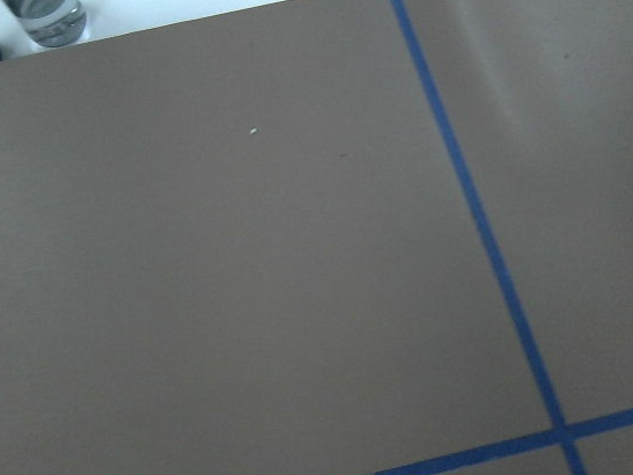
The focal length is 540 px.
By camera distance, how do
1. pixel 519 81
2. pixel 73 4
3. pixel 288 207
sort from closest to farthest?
pixel 288 207 → pixel 519 81 → pixel 73 4

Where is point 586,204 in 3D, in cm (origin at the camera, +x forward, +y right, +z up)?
(41.3, 20.4, 2.5)

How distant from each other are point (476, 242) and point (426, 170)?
0.068m

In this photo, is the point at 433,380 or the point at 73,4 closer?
the point at 433,380

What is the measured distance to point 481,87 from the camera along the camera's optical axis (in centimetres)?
44.8

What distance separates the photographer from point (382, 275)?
39.9cm

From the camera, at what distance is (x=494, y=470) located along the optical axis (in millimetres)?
356

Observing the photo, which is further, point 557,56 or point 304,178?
point 557,56

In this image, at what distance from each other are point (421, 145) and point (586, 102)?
138mm

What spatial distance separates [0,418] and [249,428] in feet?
0.586

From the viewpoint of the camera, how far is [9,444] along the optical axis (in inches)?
14.48

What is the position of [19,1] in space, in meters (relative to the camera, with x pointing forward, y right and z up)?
(0.504, -0.281, 0.223)

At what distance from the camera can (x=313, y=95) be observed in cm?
44.8

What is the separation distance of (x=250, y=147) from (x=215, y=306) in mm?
131

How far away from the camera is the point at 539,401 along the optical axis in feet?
1.210

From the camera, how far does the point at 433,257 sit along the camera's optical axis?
0.403 metres

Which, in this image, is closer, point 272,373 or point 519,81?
point 272,373

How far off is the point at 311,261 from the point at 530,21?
281 millimetres

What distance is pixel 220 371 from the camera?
1.244 ft

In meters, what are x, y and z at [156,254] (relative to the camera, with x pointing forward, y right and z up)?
(0.408, -0.122, -0.013)

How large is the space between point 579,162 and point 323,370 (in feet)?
0.833

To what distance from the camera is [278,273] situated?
0.401 meters

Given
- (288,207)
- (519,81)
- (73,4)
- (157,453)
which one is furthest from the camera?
(73,4)
